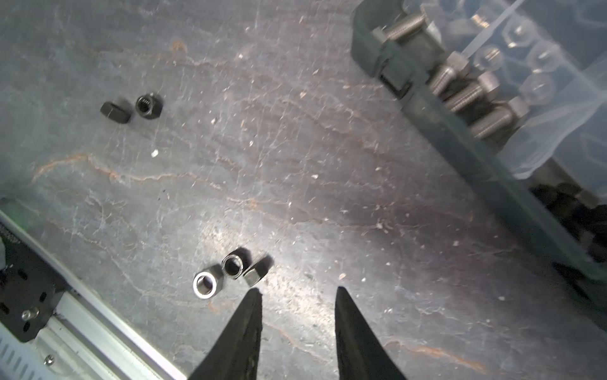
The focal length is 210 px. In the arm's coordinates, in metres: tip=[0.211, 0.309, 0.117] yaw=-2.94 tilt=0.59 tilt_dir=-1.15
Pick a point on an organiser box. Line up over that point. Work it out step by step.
Organiser box: at (459, 148)
Spot straight below the gripper: (313, 252)
Error right in the picture ≈ 0.112 m
Error up in the picture ≈ 0.078 m
Picture right, in the arm's axes = (cos(yaw), sin(yaw)) = (cos(-2.94), sin(-2.94)) = (-0.980, -0.200)
Picture up, in the arm's axes = (-sin(yaw), cos(yaw)) = (0.200, -0.980)
Move = error right * picture right + error up * picture up = 0.112 * (-0.980, -0.200) + 0.078 * (0.200, -0.980) = (-0.094, -0.099) m
Goal = tip + move = (0.211, 0.309) + (-0.094, -0.099) = (0.117, 0.210) m
Length of the move = sqrt((-0.094)^2 + (-0.099)^2) = 0.137 m
Lined up before the move (within 0.02 m)? 0.137 >= 0.02, so no
